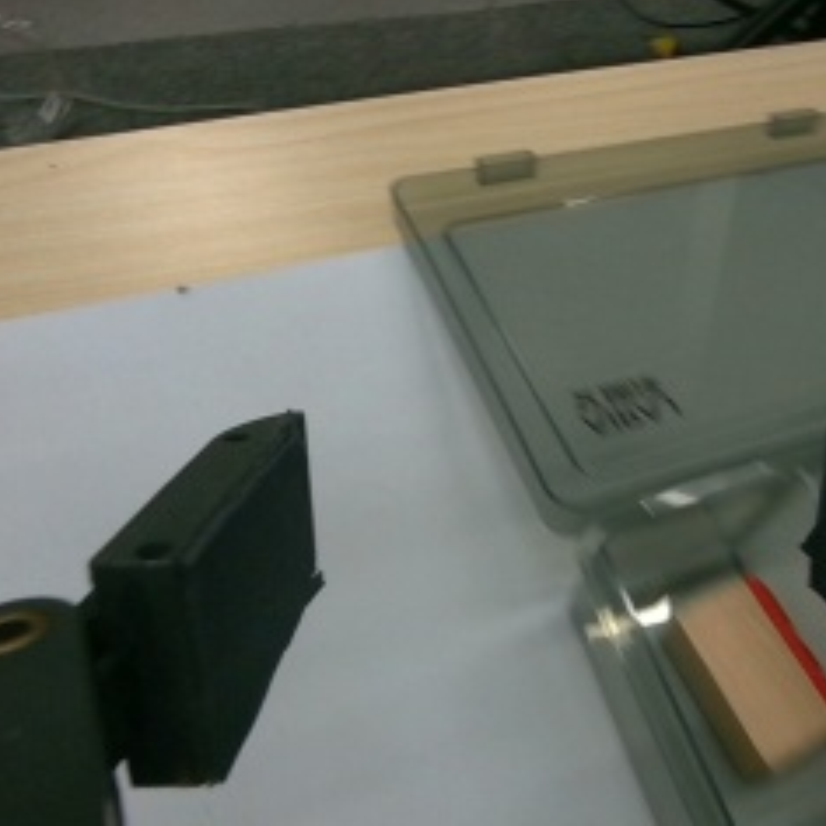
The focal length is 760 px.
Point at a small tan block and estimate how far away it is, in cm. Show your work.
Position in the image: (747, 684)
Edge pixels: (700, 702), (802, 640)
Apparent size = sqrt((802 - 700)^2 + (702 - 640)^2) = 119 px
Physical size ≈ 2.6 cm
Depth = focal length * physical size / apparent size = 760 * 2.6 / 119 = 16.6 cm
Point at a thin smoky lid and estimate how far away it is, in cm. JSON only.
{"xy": [764, 302], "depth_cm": 24.7}
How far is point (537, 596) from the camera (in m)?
0.184
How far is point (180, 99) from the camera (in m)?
1.241
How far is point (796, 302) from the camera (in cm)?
24.8
